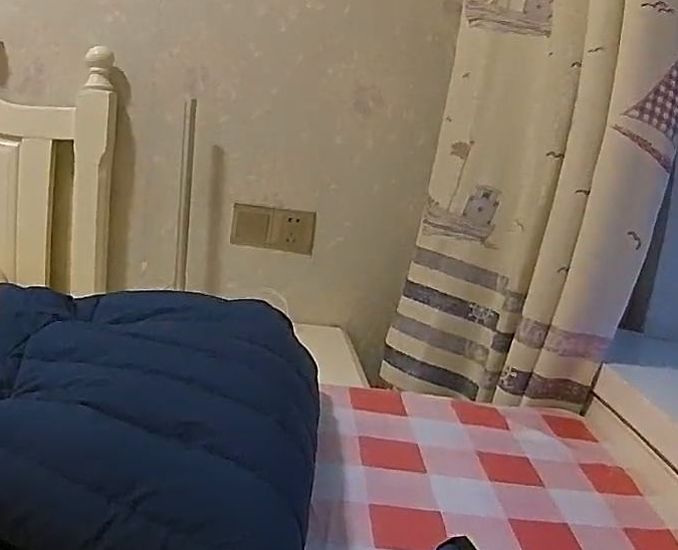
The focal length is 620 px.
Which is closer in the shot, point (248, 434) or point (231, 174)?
point (248, 434)

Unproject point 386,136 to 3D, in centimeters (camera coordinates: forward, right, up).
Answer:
(128.2, 10.6, 28.8)

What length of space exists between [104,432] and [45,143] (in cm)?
102.8

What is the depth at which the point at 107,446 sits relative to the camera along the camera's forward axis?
0.289 meters

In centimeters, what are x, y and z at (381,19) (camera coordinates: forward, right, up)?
(122.6, 11.1, 53.2)

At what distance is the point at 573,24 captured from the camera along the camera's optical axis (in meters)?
0.784

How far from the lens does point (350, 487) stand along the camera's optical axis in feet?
1.488

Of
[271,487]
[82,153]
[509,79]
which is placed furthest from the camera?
[82,153]

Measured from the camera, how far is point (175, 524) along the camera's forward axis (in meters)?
0.267

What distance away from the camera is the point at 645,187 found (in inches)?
23.61

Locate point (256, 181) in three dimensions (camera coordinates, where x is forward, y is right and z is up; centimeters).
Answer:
(126.6, -16.4, 19.4)

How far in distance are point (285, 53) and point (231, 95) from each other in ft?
0.470

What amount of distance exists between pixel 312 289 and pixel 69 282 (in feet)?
1.691

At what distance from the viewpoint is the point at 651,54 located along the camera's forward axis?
0.574 metres

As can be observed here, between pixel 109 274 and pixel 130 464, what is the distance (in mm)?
1051

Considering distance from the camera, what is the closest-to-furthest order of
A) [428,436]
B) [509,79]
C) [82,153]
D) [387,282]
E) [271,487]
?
[271,487] → [428,436] → [509,79] → [82,153] → [387,282]

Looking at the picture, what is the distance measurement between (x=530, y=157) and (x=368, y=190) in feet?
1.488

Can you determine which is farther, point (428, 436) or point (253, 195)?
point (253, 195)

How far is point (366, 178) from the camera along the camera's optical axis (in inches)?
50.97

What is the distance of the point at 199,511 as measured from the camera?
0.276 meters

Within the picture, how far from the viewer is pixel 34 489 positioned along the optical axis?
0.258 metres

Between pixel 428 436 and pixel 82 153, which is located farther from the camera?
pixel 82 153

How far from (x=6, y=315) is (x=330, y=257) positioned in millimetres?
930
